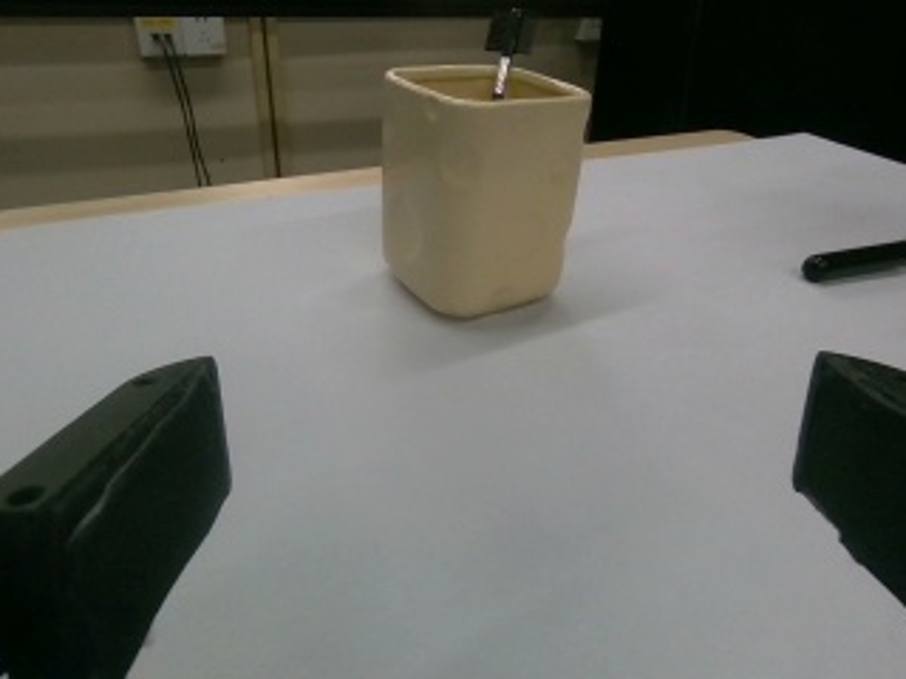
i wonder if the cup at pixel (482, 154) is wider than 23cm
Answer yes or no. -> No
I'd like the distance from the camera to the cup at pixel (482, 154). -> ~26.3cm
